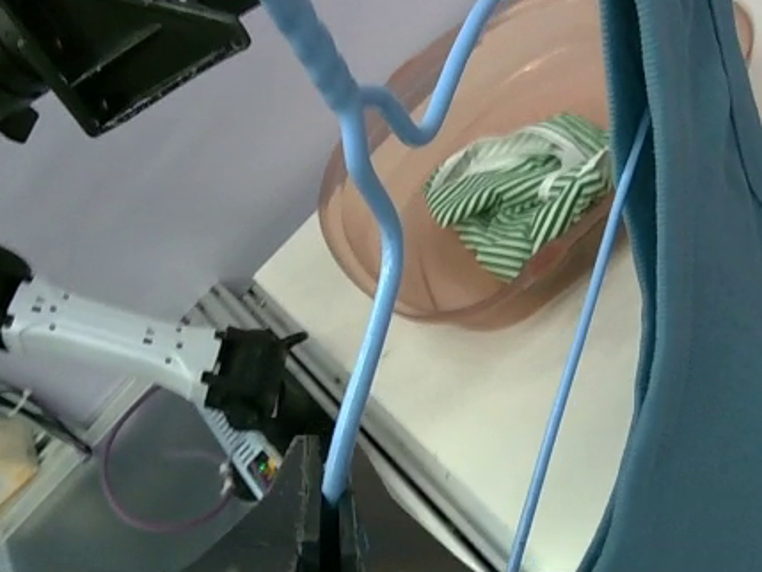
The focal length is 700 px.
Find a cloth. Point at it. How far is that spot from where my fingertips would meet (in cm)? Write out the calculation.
Where the fingertips would meet: pixel (331, 441), depth ~ 14.9 cm
Cloth: pixel (512, 192), depth ~ 69.8 cm
Ahead = object depth - fingertip depth = 69.8 - 14.9 = 54.9 cm
Right of the fingertips ~ 17.6 cm
Down from the fingertips ~ -17.8 cm
Total distance = sqrt(ahead**2 + right**2 + down**2) = sqrt(54.9**2 + 17.6**2 + (-17.8)**2) = 60.3 cm
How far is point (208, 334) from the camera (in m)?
0.677
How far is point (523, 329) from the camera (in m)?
0.687
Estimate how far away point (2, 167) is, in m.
0.763
